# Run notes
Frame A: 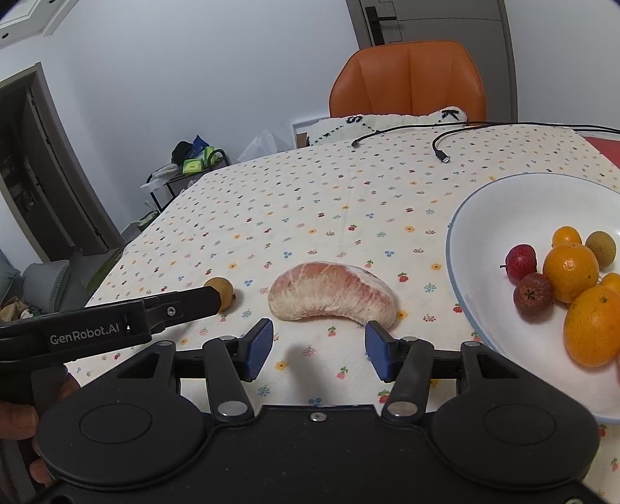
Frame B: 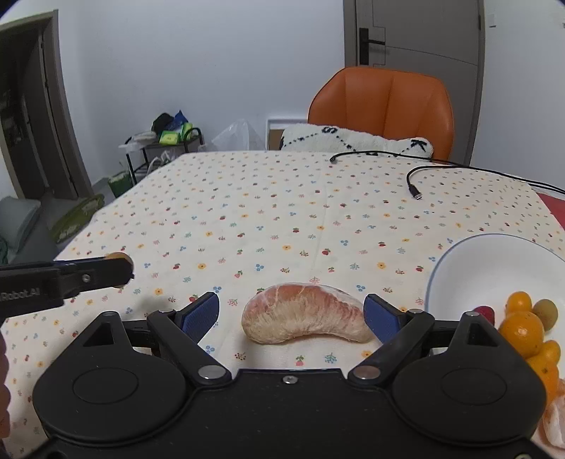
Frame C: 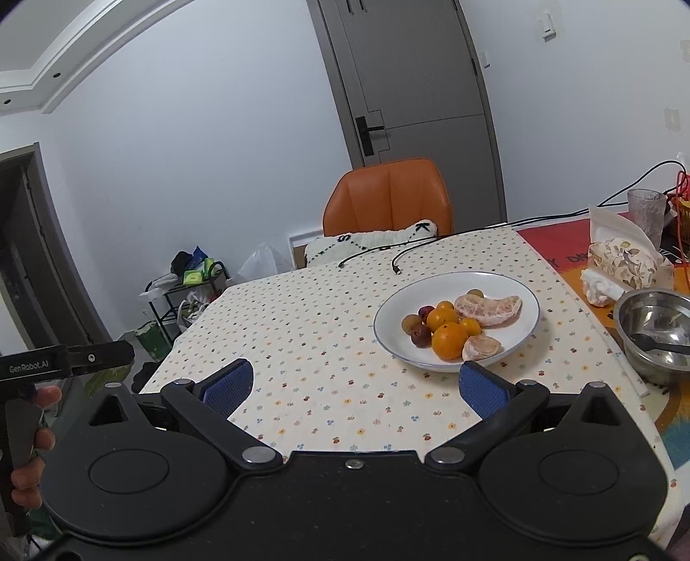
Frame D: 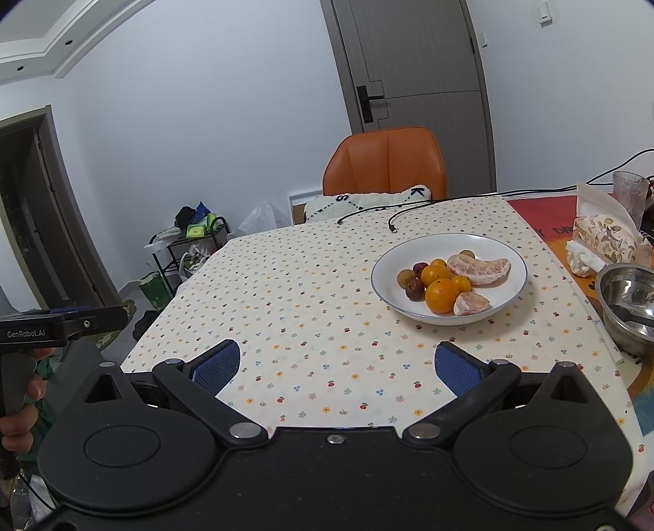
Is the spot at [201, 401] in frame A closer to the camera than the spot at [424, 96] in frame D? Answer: Yep.
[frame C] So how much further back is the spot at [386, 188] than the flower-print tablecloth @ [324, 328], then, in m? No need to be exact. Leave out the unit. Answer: 0.60
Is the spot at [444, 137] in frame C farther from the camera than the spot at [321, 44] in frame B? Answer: Yep.
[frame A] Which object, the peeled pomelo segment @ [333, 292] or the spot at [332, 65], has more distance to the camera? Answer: spot at [332, 65]
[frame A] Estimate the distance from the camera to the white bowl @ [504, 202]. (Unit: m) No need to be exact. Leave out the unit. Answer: 0.18
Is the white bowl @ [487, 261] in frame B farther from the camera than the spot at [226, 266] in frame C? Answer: Nope.
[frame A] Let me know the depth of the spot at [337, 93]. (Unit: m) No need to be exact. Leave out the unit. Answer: 0.77
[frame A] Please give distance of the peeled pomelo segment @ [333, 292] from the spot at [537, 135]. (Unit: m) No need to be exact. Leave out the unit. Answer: 0.40
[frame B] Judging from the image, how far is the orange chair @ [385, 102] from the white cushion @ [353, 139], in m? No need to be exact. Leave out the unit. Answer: 0.18
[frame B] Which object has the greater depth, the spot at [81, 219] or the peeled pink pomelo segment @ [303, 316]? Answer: spot at [81, 219]
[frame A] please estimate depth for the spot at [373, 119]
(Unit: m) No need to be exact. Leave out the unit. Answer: 0.72
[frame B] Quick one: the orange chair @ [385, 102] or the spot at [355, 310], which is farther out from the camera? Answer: orange chair @ [385, 102]
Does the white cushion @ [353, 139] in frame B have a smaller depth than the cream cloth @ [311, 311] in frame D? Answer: Nope.
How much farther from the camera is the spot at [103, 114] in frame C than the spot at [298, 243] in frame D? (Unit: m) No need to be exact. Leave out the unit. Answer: 0.93
